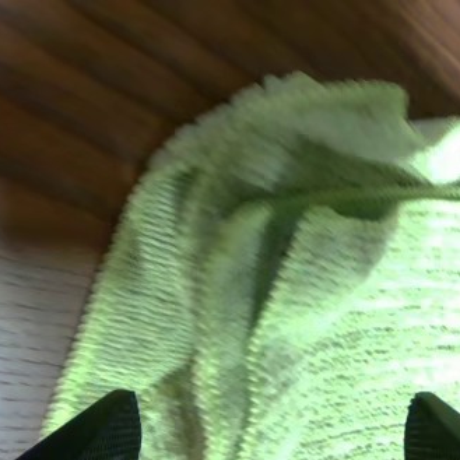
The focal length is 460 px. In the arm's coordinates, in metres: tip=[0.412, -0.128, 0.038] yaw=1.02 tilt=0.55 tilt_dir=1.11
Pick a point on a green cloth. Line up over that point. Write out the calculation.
Green cloth: at (337, 230)
Going straight down, the gripper lands at: (203, 339)
Offset right in the picture ≈ 0.036 m
Offset up in the picture ≈ 0.027 m
Picture right, in the arm's axes = (cos(yaw), sin(yaw)) = (cos(1.02), sin(1.02)) = (0.523, 0.852)
Picture up, in the arm's axes = (-sin(yaw), cos(yaw)) = (-0.852, 0.523)
Move = offset right · picture right + offset up · picture up = 0.036 · (0.523, 0.852) + 0.027 · (-0.852, 0.523) = (-0.004, 0.045) m
Goal = tip + move = (0.412, -0.128) + (-0.004, 0.045) = (0.408, -0.083) m
Distance to move = √((-0.004)² + 0.045²) = 0.045 m
Lined up before the move (within 0.02 m)? 0.045 ≥ 0.02, so no
